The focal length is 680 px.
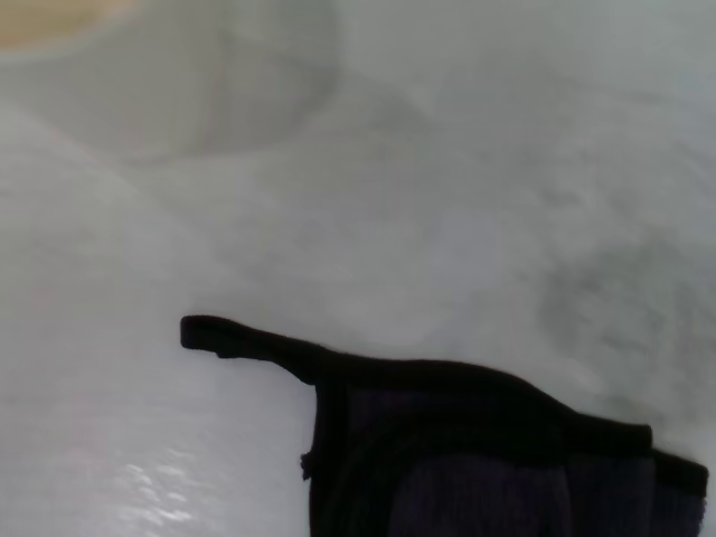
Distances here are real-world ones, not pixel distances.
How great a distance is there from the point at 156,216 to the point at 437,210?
0.283ft

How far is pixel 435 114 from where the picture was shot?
0.211 metres

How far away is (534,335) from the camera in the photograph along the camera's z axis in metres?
0.200

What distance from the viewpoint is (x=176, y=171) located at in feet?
0.692

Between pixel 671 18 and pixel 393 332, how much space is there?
13.0cm

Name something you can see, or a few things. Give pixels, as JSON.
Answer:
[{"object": "rag", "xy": [481, 463]}]

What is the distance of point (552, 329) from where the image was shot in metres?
0.200

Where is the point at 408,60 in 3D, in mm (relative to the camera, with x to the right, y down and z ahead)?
(14, -66, 213)

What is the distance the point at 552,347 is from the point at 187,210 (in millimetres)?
117

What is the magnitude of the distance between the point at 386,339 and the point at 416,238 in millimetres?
32

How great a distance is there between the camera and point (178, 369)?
0.659ft

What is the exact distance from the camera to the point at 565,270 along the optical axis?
0.202 metres

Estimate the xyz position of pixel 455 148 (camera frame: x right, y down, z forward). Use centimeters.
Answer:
(2.8, -3.8, 20.9)

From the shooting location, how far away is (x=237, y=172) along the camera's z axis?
0.210m

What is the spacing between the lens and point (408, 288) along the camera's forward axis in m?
0.202
